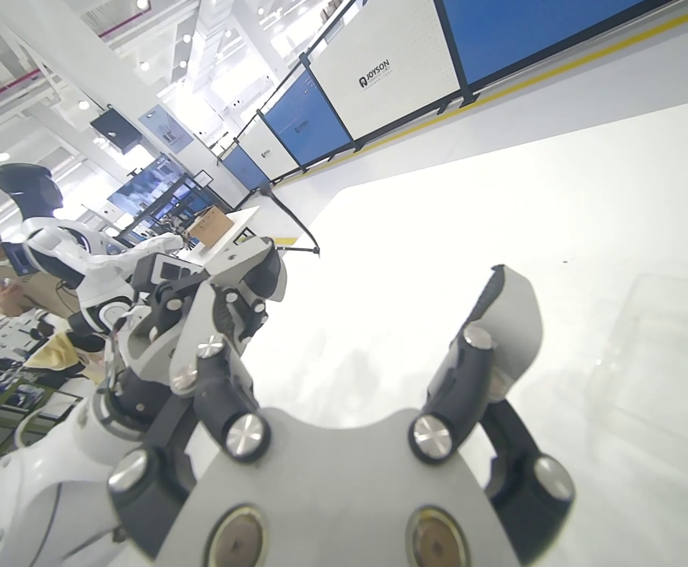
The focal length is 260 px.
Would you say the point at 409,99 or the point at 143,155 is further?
the point at 143,155

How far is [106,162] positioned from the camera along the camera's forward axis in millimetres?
3963

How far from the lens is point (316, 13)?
3.972m

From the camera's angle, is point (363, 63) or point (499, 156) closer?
point (499, 156)

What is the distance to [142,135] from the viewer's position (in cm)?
396.4

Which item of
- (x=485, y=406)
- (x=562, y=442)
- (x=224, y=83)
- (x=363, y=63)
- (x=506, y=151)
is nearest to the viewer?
(x=485, y=406)

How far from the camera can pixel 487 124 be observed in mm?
1645

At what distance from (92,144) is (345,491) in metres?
6.011

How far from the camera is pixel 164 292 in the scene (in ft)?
0.502

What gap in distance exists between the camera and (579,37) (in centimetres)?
147.8

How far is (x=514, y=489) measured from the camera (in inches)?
2.47

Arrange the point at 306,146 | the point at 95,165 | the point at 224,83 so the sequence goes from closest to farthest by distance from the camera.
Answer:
the point at 306,146, the point at 95,165, the point at 224,83

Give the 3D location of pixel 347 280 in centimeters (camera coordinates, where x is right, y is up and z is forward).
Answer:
(0.0, -1.2, 41.9)

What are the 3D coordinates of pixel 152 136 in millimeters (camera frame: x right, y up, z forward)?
(-3336, 2313, 4038)

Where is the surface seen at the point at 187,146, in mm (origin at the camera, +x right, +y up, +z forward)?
(-2940, 2298, 4350)

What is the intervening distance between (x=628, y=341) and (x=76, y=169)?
19.861 ft

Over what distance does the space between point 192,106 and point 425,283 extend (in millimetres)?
5992

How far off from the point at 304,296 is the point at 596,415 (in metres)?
0.393

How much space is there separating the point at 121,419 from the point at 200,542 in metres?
0.190

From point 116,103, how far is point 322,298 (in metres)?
5.528

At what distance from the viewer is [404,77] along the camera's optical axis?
2.124m

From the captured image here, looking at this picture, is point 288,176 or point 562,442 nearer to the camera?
point 562,442

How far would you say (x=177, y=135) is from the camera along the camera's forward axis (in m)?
4.220
